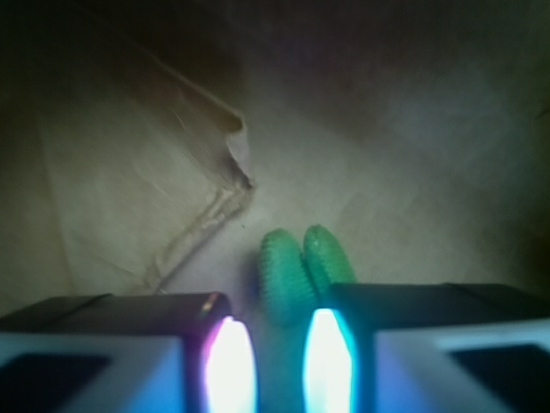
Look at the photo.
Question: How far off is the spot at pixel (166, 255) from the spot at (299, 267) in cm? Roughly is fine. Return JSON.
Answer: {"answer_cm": 4}

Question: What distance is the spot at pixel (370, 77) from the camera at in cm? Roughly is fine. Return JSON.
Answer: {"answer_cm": 10}

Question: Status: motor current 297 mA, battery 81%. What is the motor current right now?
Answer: The motor current is 297 mA.

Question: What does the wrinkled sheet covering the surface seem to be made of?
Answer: It looks like brown paper.

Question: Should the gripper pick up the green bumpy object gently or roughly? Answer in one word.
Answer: Gently

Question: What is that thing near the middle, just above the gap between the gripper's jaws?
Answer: It is a green object with two rounded, bumpy-textured lobes, though I can't tell exactly what it is.

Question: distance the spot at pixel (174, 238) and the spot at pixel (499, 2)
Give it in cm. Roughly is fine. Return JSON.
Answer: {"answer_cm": 10}

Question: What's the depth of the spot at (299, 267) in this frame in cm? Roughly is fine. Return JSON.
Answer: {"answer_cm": 9}

